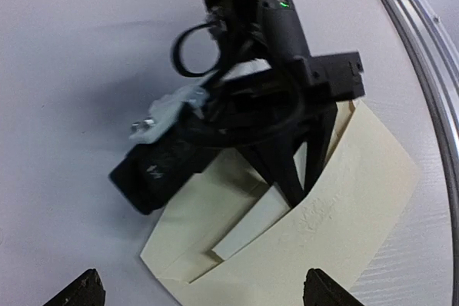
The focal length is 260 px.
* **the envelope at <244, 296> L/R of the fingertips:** right
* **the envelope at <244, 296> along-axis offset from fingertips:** 37 mm
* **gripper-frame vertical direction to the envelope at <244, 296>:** down
